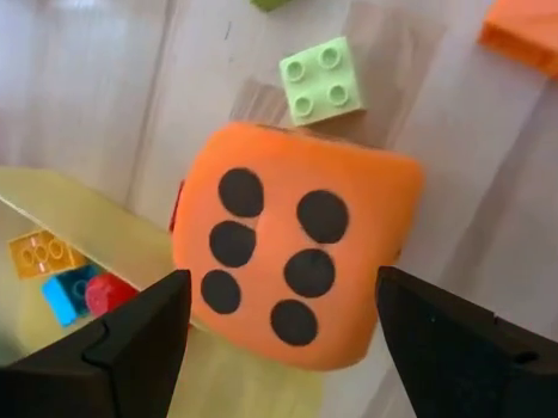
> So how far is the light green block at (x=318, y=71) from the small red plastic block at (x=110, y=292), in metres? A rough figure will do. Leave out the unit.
0.16
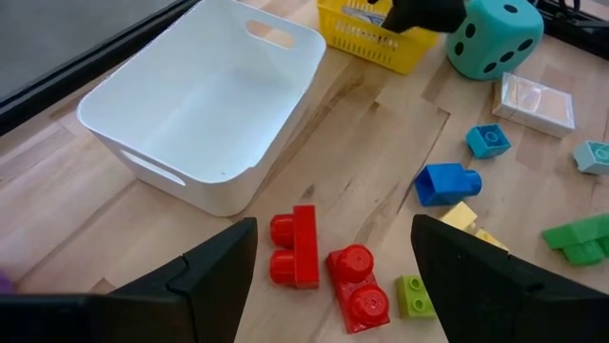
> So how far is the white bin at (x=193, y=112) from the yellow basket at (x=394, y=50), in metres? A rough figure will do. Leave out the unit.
0.25
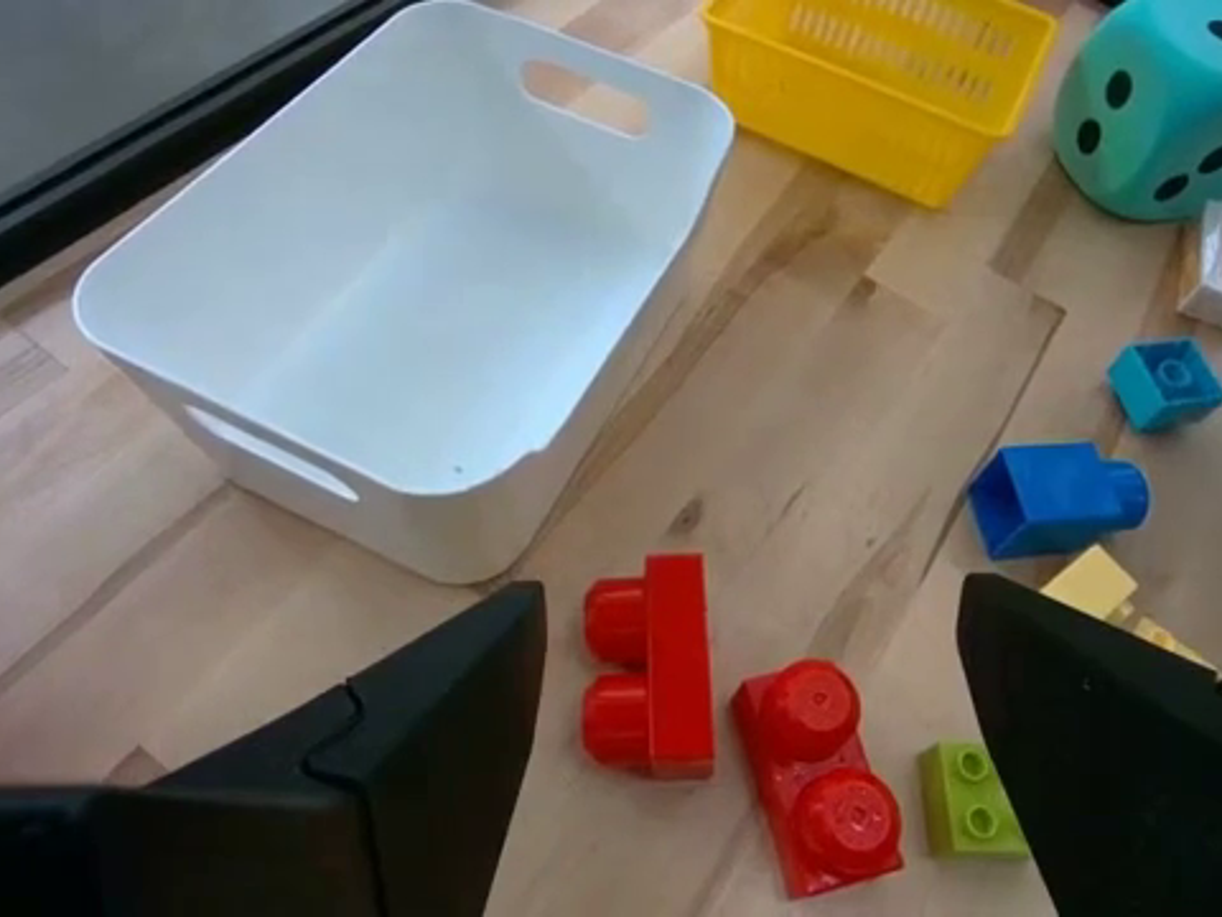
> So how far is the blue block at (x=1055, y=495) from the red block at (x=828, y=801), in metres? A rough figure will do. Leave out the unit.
0.14
